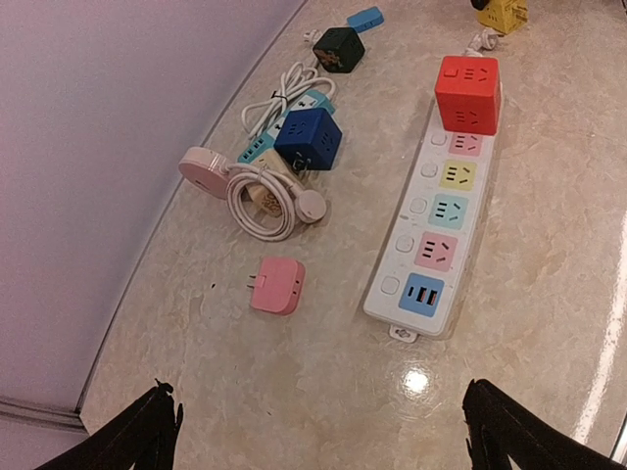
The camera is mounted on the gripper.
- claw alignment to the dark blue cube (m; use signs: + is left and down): (0.007, -0.011)
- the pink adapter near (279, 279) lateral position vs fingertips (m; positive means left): 0.039
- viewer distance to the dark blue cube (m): 0.400
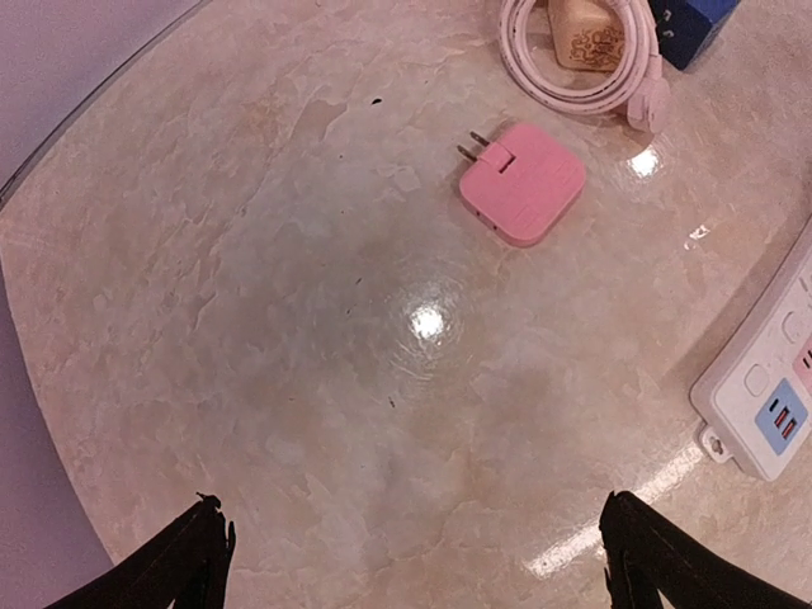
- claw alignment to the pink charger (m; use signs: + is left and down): (-0.066, -0.046)
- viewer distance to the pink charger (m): 0.240
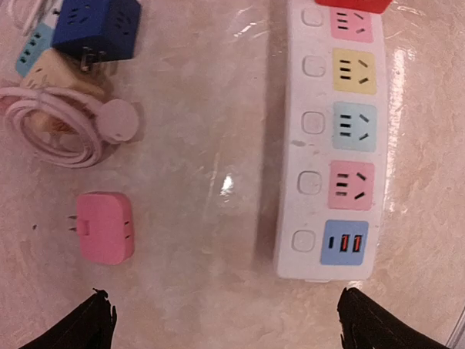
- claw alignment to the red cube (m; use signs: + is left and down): (-0.102, -0.132)
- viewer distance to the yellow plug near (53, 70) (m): 0.173
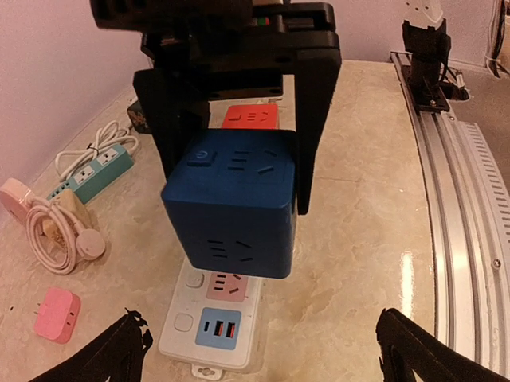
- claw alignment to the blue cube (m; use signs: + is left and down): (0.012, -0.035)
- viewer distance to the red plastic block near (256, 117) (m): 0.301
